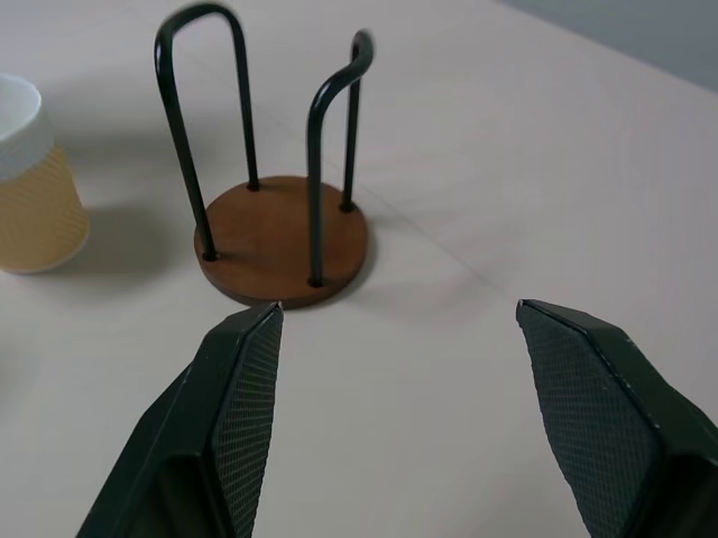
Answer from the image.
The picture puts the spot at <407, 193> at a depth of thirty-one centimetres.
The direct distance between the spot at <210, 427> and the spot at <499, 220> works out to twenty-seven centimetres.
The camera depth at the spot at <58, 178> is twenty-three centimetres.
